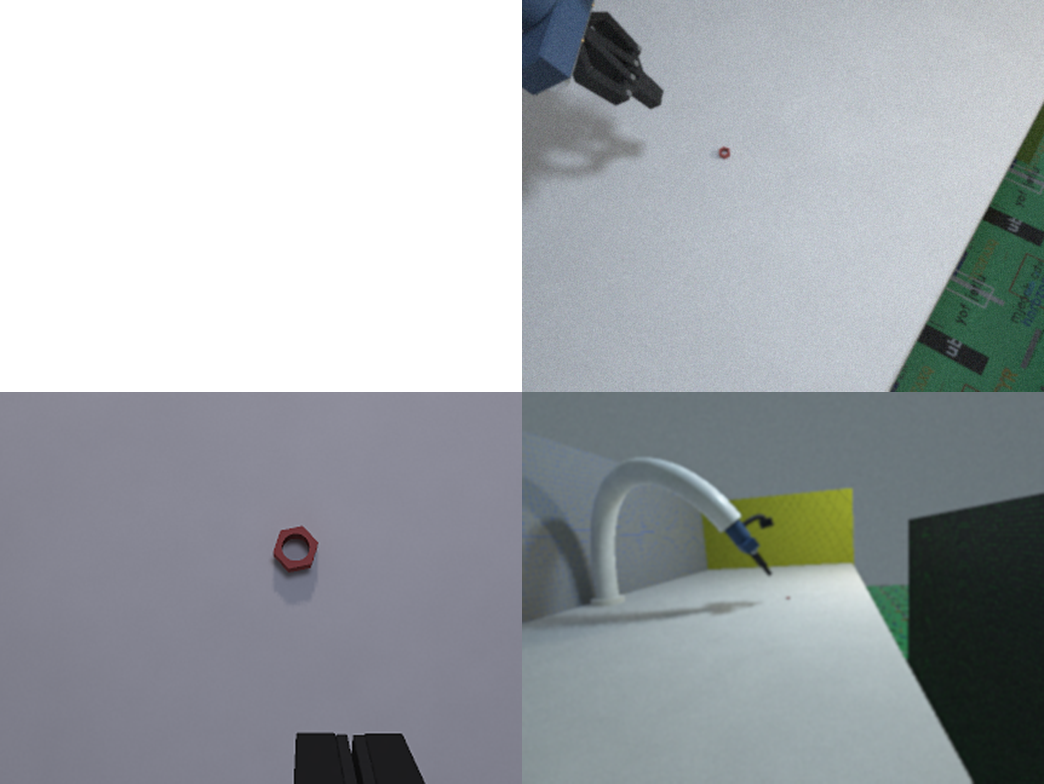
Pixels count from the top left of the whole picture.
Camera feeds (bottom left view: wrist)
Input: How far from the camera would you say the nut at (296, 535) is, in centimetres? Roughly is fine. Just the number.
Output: 19
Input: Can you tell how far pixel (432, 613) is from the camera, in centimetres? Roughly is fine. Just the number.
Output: 19
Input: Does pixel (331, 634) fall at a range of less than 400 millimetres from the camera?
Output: Yes
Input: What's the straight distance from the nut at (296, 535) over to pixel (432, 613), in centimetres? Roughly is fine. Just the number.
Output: 4
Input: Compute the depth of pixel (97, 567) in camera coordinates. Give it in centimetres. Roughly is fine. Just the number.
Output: 20
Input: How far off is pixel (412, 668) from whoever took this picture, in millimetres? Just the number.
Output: 189
